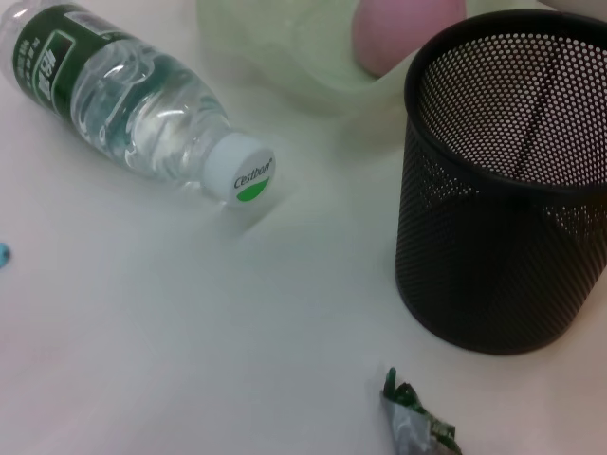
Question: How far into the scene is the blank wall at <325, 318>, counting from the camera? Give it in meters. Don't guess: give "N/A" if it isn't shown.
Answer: N/A

Question: Tell me the distance between the camera and the bottle at <143, 105>. Give it in meters. Don't guess: give "N/A" if it isn't shown.
Answer: 0.254

